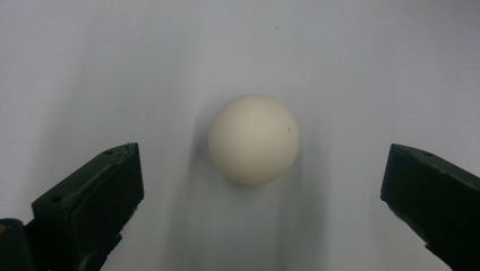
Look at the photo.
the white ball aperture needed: 3.8 cm.
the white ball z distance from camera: 9.5 cm.
